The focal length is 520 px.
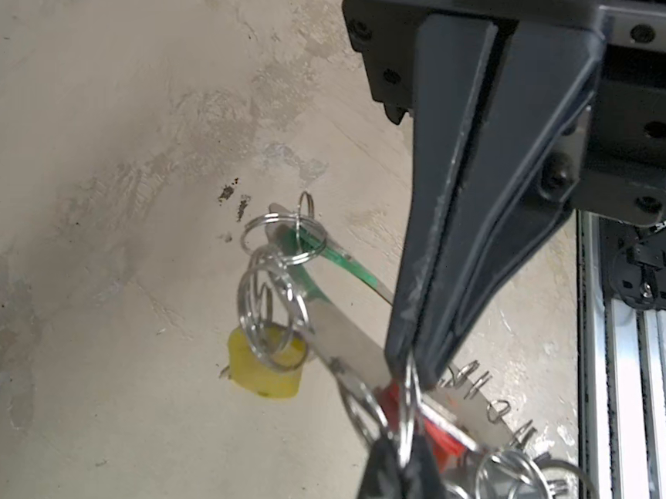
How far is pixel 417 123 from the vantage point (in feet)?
0.401

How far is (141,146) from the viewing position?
45.7 cm

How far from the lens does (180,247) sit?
425mm

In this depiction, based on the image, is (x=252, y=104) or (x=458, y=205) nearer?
(x=458, y=205)

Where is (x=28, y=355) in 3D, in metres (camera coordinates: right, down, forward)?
(-0.196, 0.061, 0.386)

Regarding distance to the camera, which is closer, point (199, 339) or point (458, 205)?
point (458, 205)

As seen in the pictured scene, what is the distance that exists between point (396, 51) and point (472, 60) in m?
0.034

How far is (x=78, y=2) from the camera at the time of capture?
0.517 metres

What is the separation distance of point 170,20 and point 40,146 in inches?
6.65

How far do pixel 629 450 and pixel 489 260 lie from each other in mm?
347

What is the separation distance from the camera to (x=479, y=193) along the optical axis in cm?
11.3

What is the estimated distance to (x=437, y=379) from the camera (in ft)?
0.390

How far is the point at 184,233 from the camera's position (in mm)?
430

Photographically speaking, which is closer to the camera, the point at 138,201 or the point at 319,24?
the point at 138,201

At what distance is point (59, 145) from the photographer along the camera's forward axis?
45.1cm

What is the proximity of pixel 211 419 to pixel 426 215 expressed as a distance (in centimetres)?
30.1

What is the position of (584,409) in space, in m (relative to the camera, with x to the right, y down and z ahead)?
(0.202, 0.117, 0.414)

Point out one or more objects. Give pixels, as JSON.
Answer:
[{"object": "red-tagged key", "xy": [444, 441]}]
